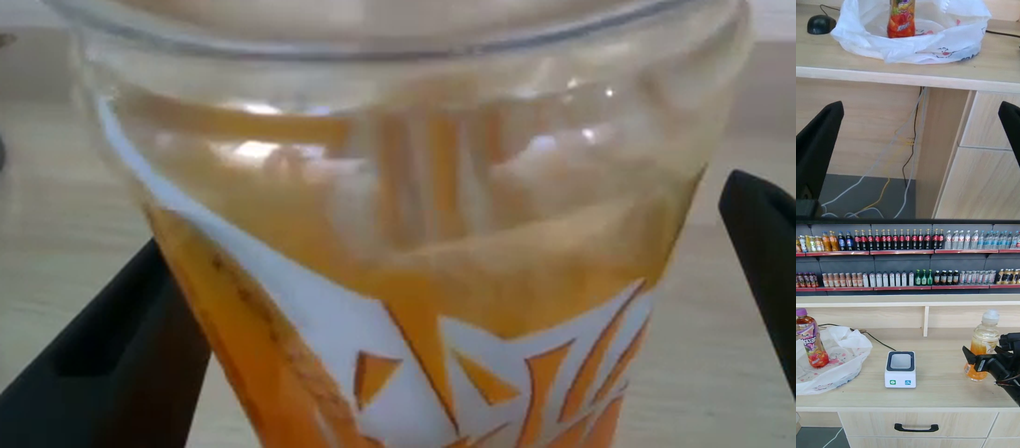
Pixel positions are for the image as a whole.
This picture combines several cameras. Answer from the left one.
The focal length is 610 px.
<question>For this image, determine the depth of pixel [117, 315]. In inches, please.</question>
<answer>Around 3.6in.</answer>
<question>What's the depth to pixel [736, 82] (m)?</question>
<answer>Around 0.343m.</answer>
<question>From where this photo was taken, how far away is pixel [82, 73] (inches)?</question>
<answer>Around 17.8in.</answer>
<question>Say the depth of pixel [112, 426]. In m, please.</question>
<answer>Around 0.076m.</answer>
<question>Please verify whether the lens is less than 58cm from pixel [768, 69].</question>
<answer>Yes.</answer>
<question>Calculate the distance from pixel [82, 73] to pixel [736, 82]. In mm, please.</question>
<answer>Around 438mm.</answer>
